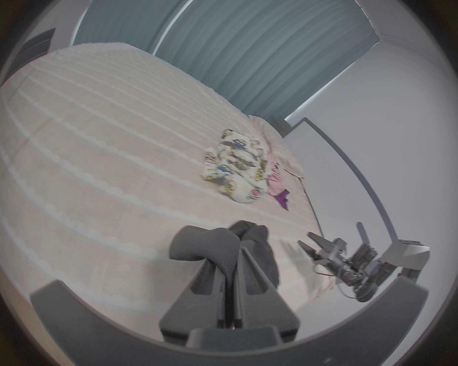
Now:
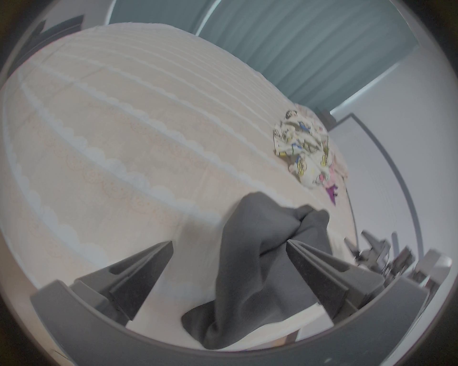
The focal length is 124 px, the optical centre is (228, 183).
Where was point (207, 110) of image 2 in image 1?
[132, 151]
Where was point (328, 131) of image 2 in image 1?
[283, 137]
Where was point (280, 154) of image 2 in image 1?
[207, 178]
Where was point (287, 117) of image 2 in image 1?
[223, 137]
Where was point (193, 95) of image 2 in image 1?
[120, 138]
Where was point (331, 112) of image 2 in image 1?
[286, 119]
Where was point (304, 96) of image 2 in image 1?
[258, 106]
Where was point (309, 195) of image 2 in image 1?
[246, 210]
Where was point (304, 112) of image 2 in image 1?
[257, 122]
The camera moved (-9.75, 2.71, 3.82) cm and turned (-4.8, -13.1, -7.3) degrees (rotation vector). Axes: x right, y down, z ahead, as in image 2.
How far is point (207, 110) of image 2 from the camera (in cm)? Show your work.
Same point in image 1: (132, 151)
Lens distortion: too large to triangulate
Depth by eye ≈ 20.6 cm
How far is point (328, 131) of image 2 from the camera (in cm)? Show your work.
Same point in image 1: (283, 137)
Lens distortion: too large to triangulate
Depth by eye ≈ 105.0 cm
